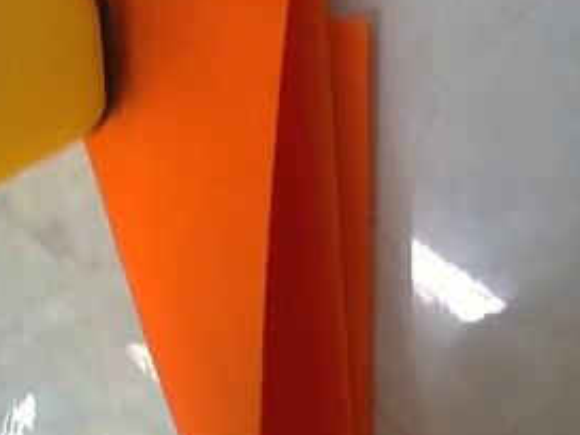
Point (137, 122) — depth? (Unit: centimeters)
8.7 cm.

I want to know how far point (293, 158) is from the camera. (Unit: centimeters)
7.6 cm.

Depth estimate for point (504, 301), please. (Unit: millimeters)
69 mm.

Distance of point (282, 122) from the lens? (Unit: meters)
0.076 m.

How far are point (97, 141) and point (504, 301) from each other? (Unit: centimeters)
4.7 cm.

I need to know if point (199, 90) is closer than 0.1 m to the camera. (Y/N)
Y.

